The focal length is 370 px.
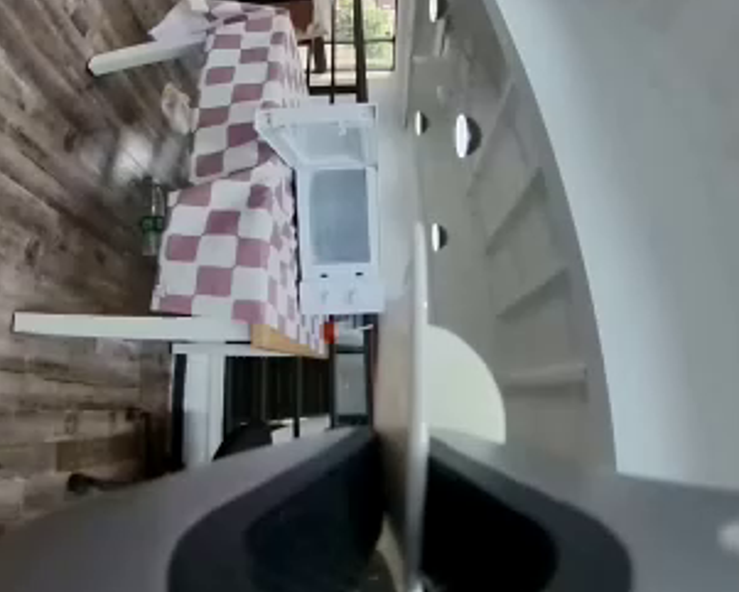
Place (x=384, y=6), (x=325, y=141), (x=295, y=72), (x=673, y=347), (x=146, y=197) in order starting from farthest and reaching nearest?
(x=384, y=6) > (x=673, y=347) > (x=146, y=197) > (x=295, y=72) > (x=325, y=141)

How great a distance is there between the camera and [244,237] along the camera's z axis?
2.611ft

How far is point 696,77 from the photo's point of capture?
218.6 centimetres

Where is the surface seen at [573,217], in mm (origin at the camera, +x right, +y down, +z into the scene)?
(1197, -438, 1967)

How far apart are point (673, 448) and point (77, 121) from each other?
10.229ft

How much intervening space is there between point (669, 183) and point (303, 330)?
8.349 feet

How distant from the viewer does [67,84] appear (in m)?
0.917

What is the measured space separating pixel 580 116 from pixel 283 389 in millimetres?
2552

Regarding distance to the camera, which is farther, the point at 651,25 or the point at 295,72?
the point at 651,25

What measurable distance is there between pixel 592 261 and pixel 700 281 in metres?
0.809

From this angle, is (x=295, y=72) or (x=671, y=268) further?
(x=671, y=268)

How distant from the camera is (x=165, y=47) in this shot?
38.43 inches

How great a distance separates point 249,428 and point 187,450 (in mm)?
578

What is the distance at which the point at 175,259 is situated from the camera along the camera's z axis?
31.16 inches

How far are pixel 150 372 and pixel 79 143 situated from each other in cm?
98.5

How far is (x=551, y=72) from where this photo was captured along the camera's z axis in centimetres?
225.9

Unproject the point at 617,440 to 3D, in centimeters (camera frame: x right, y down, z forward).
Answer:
(127.4, 78.7, 168.6)

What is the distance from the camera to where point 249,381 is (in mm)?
1788

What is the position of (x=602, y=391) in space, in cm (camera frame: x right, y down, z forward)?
(123.8, 54.1, 179.0)

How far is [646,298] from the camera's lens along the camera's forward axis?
1.853m

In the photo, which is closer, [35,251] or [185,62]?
[35,251]

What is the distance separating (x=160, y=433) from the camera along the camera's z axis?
5.028ft

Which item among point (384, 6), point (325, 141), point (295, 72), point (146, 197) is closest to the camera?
point (325, 141)
